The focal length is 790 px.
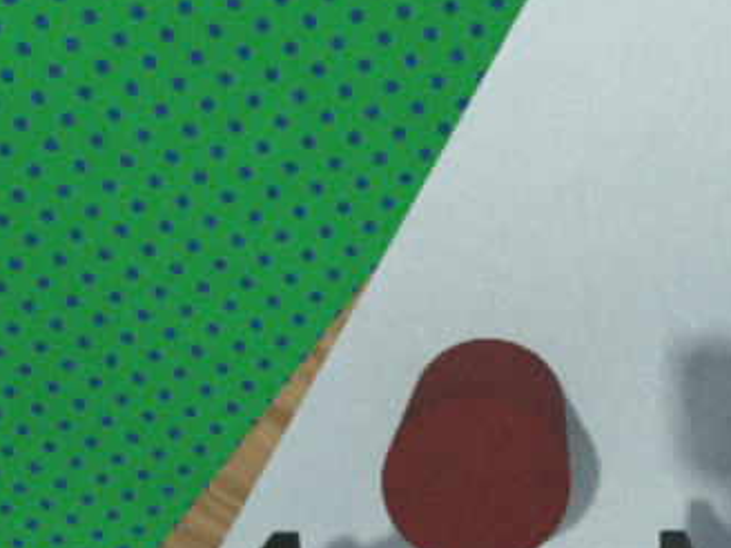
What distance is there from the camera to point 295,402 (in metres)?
0.234

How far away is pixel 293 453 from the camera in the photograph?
238 mm

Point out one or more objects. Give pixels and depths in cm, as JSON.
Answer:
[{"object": "cylinder", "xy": [480, 457], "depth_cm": 17.9}]

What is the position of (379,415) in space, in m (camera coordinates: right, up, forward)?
(0.006, -0.040, 0.230)

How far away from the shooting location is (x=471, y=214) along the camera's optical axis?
8.30 inches

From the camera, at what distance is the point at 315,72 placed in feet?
3.574

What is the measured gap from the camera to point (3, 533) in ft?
4.433

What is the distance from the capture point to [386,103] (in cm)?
107.8

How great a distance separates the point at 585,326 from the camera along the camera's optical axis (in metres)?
0.211

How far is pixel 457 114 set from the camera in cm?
106.0

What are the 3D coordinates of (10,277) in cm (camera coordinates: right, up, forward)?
(-45.1, -1.0, 124.6)
